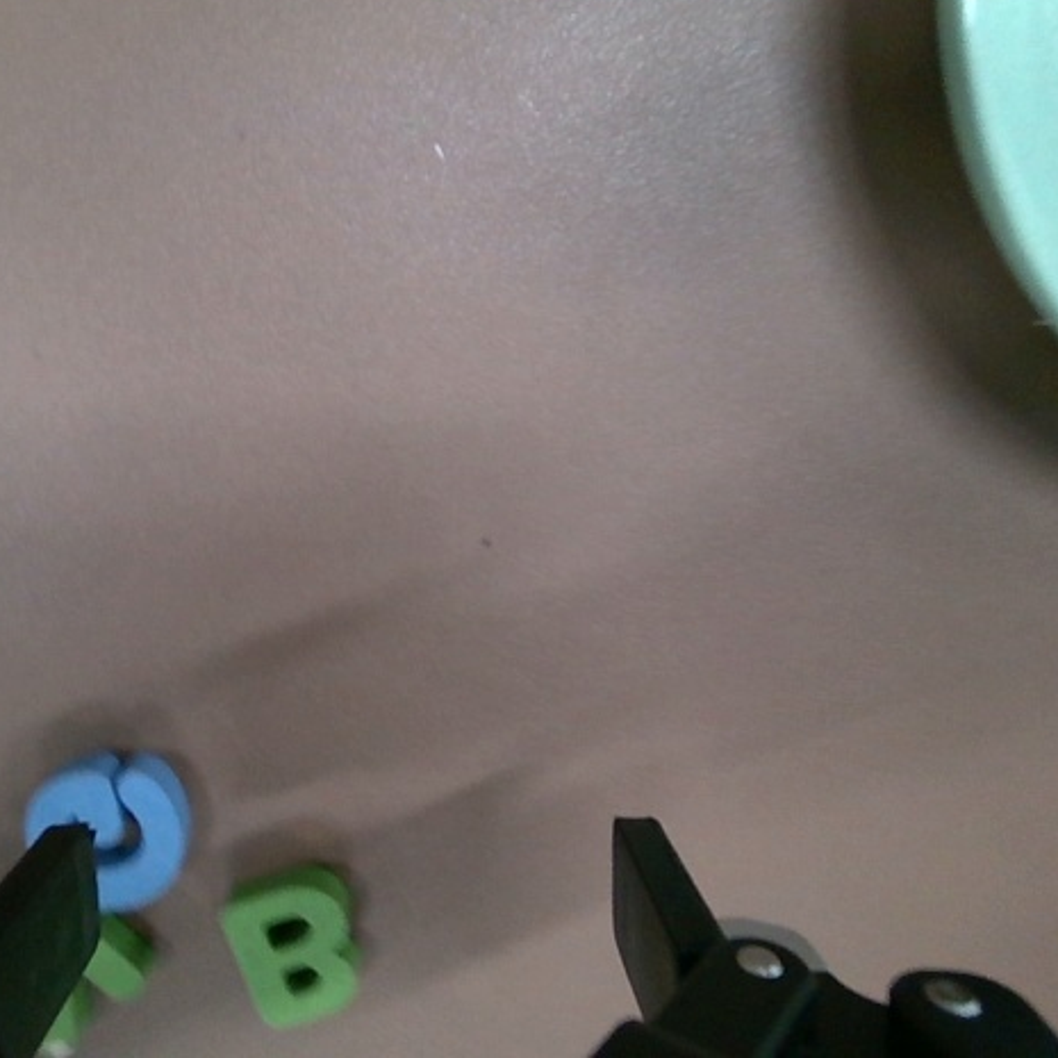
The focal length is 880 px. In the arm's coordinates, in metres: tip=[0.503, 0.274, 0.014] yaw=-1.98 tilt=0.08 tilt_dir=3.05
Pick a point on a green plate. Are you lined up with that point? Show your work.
Green plate: at (1036, 35)
Where the gripper would land: (357, 781)
Offset right in the picture ≈ 0.123 m
Offset up in the picture ≈ 0.143 m
Picture right, in the arm's axes = (cos(yaw), sin(yaw)) = (cos(-1.98), sin(-1.98)) = (-0.398, -0.917)
Picture up, in the arm's axes = (-sin(yaw), cos(yaw)) = (0.917, -0.398)
Move = offset right × picture right + offset up × picture up = 0.123 × (-0.398, -0.917) + 0.143 × (0.917, -0.398) = (0.082, -0.170) m
Target = tip + move = (0.503, 0.274) + (0.082, -0.170) = (0.585, 0.104) m
Length of the move = √(0.082² + (-0.170)²) = 0.189 m
Lined up (within 0.02 m)? 0.189 ≥ 0.02, so no
